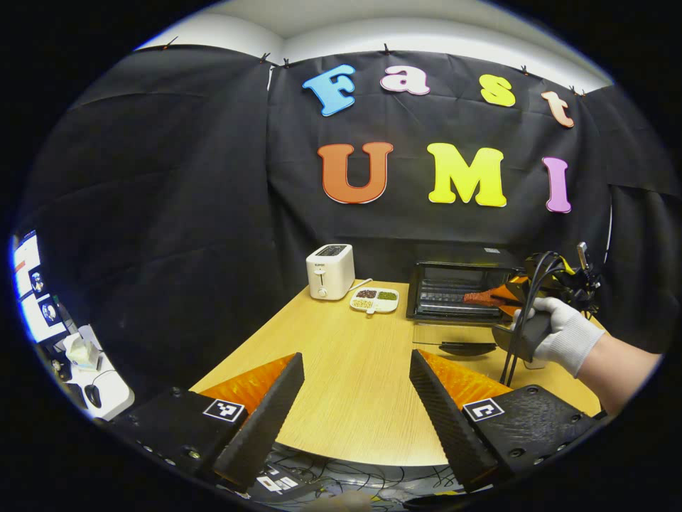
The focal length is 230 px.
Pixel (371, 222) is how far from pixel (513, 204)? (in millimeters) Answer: Approximately 595 millimeters.
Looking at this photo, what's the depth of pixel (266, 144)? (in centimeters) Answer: 78.8 centimeters, roughly.
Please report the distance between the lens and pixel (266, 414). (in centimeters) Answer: Roughly 7.4 centimeters.
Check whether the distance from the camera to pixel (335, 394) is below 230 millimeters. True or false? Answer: False.
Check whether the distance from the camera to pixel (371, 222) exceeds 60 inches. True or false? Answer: False.
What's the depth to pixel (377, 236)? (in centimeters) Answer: 87.3 centimeters, roughly.
